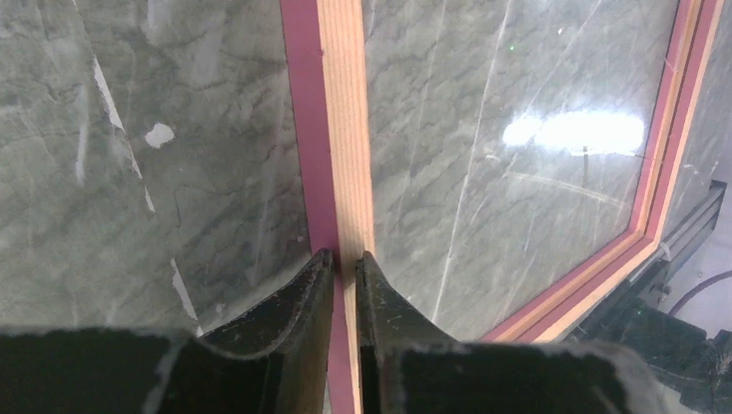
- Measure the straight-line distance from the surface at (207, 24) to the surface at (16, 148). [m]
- about 0.055 meters
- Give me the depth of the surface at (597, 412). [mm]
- about 31 millimeters
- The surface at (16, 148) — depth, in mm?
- about 98 millimeters
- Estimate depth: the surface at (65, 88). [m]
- about 0.100 meters
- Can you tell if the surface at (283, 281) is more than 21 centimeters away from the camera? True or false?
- false
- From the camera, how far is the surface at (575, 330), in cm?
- about 37.2 centimeters
